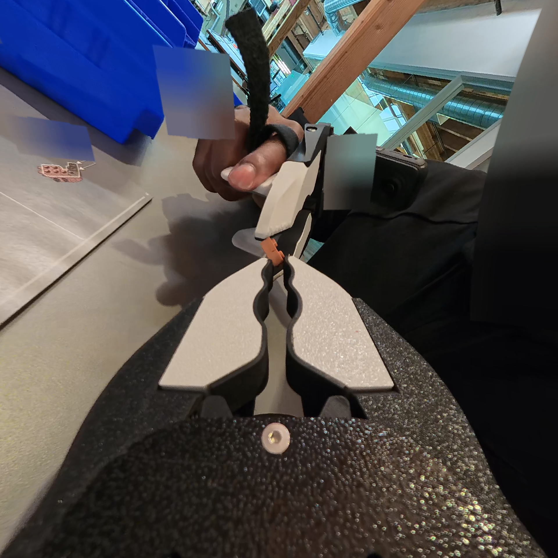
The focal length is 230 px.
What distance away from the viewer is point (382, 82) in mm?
4264

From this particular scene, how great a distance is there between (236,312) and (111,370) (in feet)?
0.285

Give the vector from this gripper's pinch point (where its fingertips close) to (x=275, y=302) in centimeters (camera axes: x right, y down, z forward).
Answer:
(-0.4, 3.9, 13.7)

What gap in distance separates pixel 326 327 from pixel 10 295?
14.1cm

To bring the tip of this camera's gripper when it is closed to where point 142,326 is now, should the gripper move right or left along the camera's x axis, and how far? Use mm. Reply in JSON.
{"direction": "left", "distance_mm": 85}

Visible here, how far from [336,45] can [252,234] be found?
1821 mm

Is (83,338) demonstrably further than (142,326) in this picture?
No

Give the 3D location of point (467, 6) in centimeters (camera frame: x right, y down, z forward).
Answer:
(223.3, -323.3, 277.8)

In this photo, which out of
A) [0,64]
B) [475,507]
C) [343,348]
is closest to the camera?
[475,507]

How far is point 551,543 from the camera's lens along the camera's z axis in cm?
14.2

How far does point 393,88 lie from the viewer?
4.002 meters

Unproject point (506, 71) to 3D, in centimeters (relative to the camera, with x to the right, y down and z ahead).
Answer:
(198.7, -180.7, 204.3)

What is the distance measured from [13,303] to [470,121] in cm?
433.4

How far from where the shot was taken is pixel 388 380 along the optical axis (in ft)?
0.211

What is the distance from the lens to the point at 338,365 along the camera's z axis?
0.068m

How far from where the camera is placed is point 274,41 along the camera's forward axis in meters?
4.445

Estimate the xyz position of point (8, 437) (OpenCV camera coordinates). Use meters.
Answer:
(-0.100, 0.059, 0.087)

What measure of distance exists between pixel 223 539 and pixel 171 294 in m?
0.161

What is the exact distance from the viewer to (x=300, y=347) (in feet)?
0.242

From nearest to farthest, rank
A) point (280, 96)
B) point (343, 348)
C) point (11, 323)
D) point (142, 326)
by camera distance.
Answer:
point (343, 348), point (11, 323), point (142, 326), point (280, 96)

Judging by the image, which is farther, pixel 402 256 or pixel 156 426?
pixel 402 256

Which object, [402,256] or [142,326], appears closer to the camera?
[142,326]

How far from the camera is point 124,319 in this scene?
0.464ft

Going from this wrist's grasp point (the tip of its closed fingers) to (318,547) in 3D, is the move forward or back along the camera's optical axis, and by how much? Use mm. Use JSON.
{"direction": "back", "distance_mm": 106}

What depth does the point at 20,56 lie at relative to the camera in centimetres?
18.1

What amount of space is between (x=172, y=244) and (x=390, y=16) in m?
1.836

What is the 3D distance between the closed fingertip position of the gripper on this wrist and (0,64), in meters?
0.270
